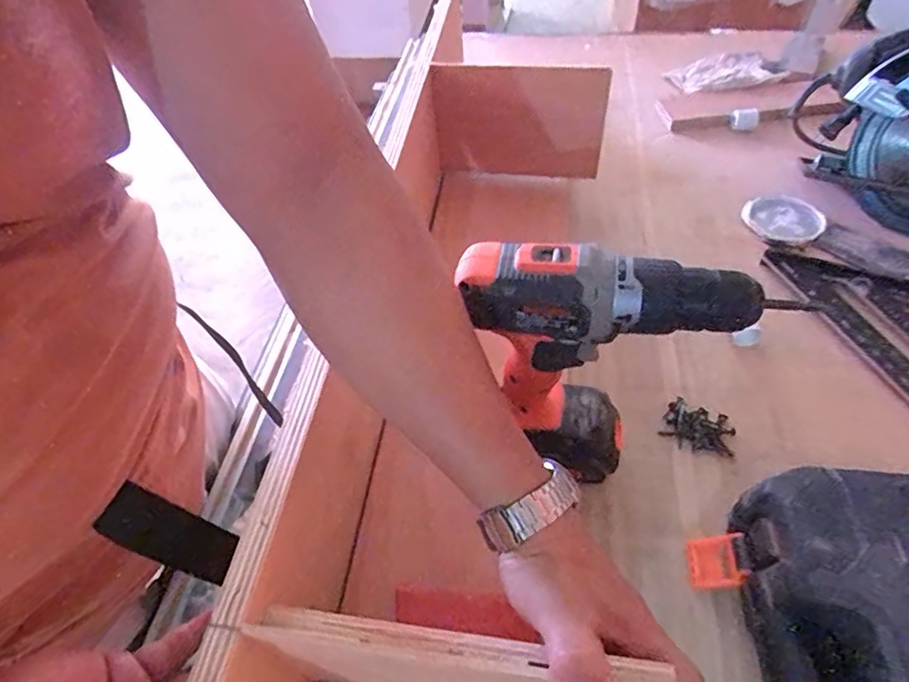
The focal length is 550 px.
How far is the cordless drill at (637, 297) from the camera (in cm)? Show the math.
Edges: (466, 306), (821, 306)
Physical size: about 27.0 cm
Apparent size = 821 - 466 = 355 px
Distance from the camera = focal length * physical size / apparent size = 550 * 27.0 / 355 = 41.8 cm
